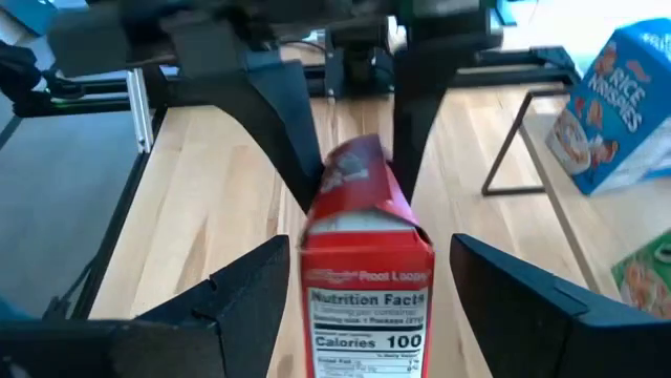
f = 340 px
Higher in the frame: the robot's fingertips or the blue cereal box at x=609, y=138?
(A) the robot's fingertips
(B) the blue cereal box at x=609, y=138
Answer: (B) the blue cereal box at x=609, y=138
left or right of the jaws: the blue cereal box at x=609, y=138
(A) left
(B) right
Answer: (B) right
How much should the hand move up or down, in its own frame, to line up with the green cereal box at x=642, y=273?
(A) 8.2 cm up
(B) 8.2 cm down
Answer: (B) 8.2 cm down
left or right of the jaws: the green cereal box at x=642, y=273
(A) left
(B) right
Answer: (B) right
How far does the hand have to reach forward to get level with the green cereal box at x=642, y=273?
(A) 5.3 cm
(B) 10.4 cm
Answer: (B) 10.4 cm
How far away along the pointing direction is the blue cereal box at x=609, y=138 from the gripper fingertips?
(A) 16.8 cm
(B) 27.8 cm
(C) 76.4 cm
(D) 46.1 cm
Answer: (A) 16.8 cm
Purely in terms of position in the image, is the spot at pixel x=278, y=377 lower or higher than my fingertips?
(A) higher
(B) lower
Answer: (B) lower
